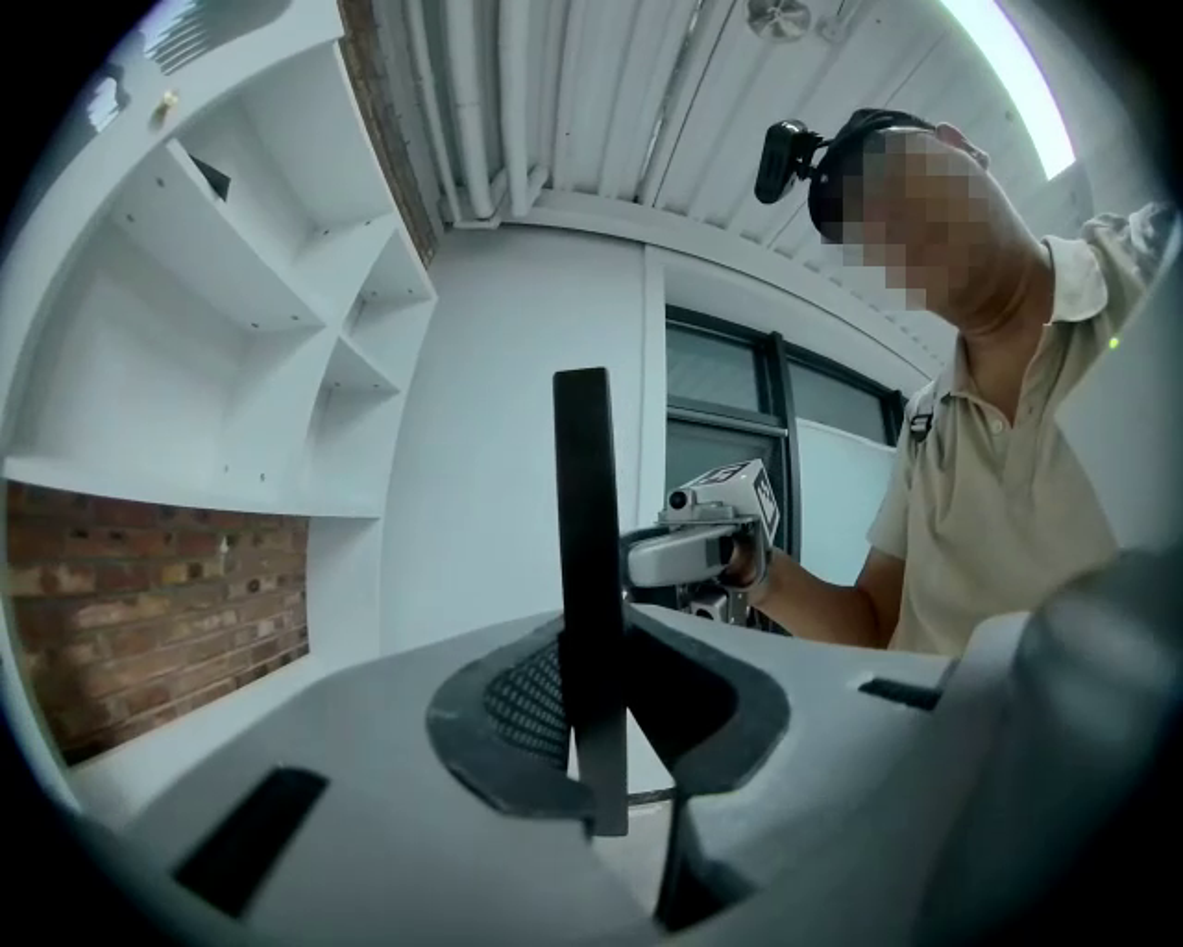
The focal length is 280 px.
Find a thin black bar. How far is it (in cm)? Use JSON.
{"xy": [585, 553], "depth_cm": 8.8}
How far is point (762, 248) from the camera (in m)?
1.21
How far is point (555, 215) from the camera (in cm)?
104.5
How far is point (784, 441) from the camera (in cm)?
140.7
